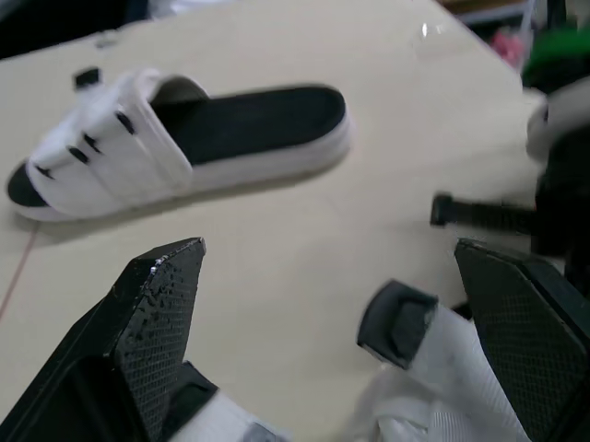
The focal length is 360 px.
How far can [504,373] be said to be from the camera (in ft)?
0.252

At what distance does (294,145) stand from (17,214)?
0.768ft

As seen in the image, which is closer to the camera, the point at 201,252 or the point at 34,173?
the point at 201,252

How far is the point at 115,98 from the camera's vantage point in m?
0.229

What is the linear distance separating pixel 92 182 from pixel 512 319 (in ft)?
0.818

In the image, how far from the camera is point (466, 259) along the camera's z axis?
0.096 m

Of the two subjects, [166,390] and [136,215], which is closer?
[166,390]

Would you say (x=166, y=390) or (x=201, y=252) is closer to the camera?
(x=166, y=390)

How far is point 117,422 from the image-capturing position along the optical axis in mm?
61

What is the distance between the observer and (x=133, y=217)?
0.868 ft

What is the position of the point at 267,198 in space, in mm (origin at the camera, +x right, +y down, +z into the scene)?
(-20, -15, 257)

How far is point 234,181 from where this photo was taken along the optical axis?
0.841 feet

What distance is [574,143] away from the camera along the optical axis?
13.0cm

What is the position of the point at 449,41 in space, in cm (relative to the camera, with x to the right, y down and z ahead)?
(15.4, -17.8, 35.8)

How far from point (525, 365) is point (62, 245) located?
11.32 inches

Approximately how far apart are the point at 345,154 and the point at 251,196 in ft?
0.251

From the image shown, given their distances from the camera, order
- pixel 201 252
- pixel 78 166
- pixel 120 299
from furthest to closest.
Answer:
1. pixel 78 166
2. pixel 201 252
3. pixel 120 299

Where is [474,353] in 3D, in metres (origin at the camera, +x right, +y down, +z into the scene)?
(0.048, 0.036, 0.097)

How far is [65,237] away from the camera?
0.870ft

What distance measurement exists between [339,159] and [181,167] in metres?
0.112

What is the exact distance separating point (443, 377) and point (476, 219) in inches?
2.94

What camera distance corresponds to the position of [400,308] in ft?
0.344

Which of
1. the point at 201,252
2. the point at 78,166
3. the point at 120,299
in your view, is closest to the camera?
the point at 120,299
